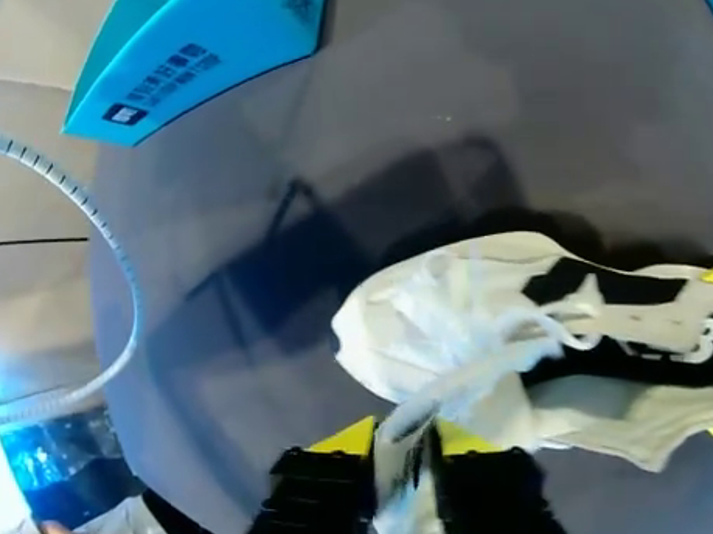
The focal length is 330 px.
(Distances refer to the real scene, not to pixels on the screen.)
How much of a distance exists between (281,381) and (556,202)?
26.7 cm

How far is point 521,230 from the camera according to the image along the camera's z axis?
7.68 inches

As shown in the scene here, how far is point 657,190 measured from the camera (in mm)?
149

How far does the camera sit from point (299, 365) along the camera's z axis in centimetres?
27.4

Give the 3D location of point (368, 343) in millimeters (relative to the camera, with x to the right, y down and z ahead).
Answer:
(6, 41, 174)

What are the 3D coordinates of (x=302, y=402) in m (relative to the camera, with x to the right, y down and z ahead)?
(-0.052, 0.120, 0.275)

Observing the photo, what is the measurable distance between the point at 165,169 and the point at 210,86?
5.07 inches

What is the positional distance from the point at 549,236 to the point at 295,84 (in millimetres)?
252

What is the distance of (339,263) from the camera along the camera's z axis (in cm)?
25.3

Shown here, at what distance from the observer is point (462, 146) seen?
21.1 centimetres

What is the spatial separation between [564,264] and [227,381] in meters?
0.325

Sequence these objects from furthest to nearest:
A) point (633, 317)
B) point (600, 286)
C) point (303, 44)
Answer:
point (303, 44) → point (600, 286) → point (633, 317)

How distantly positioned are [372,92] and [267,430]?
32.6 cm

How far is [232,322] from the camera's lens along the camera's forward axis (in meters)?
0.309

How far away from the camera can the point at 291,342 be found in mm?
276

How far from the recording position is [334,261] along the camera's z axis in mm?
255

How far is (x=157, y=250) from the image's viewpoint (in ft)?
1.218

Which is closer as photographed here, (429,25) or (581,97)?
(581,97)

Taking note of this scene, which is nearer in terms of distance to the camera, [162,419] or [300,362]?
[300,362]

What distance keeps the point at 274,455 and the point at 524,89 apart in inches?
15.75

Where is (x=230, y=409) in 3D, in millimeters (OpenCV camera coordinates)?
(-144, 151, 320)

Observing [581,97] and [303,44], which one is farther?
[303,44]

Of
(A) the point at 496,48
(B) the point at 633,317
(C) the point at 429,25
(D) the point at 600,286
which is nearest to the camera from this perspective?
(B) the point at 633,317
